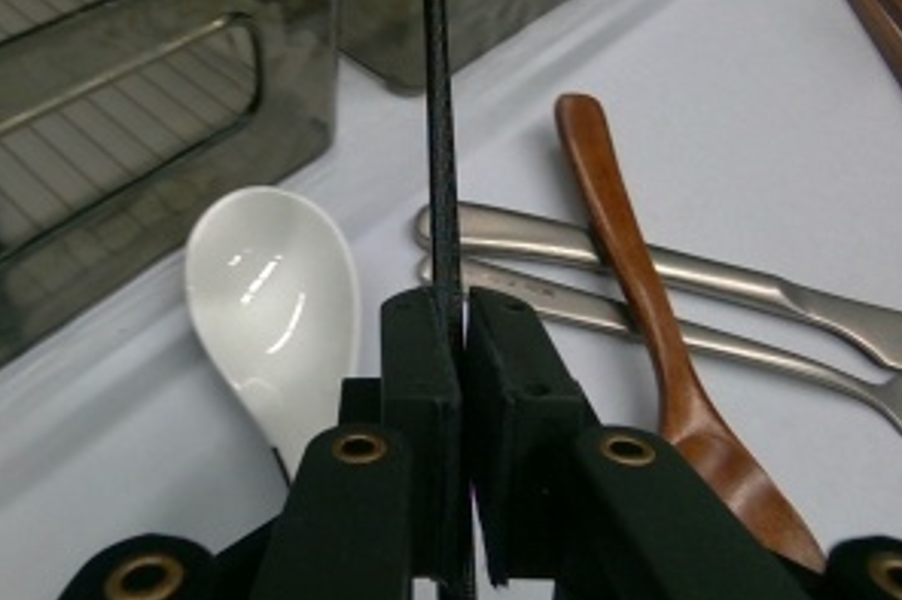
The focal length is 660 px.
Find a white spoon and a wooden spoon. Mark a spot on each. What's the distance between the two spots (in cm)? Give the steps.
White spoon: at (269, 260), depth ≈ 17.2 cm
Wooden spoon: at (690, 427), depth ≈ 15.6 cm
Offset across the image ≈ 11.0 cm
Depth offset = 17.2 − 15.6 = 1.6 cm
Total distance = √(offset across the image² + depth offset²) = √(11.0² + 1.6²) = 11.1 cm
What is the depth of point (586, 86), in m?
0.248
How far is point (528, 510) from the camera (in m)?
0.078
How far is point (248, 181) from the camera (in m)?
0.192
